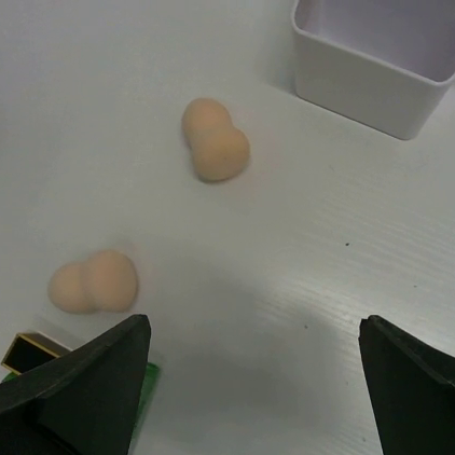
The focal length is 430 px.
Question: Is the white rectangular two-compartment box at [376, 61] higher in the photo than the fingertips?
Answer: Yes.

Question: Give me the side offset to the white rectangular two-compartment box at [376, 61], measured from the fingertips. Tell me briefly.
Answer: Maybe 6.5 cm right.

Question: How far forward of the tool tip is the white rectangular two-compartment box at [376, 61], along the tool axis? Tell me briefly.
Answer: Roughly 14.4 cm ahead of the tips.

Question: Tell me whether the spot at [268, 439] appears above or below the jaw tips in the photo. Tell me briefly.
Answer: The spot at [268, 439] appears below the jaw tips in the photo.

